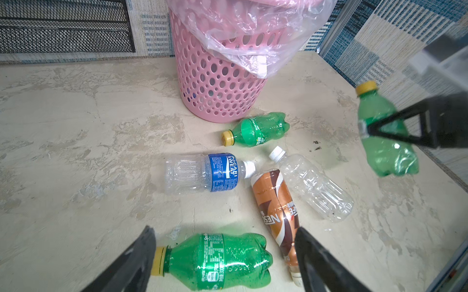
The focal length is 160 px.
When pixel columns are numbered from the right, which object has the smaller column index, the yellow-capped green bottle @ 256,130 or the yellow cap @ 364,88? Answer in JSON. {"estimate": "the yellow cap"}
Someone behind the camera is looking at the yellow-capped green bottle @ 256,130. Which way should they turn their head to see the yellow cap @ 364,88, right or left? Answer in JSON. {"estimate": "right"}
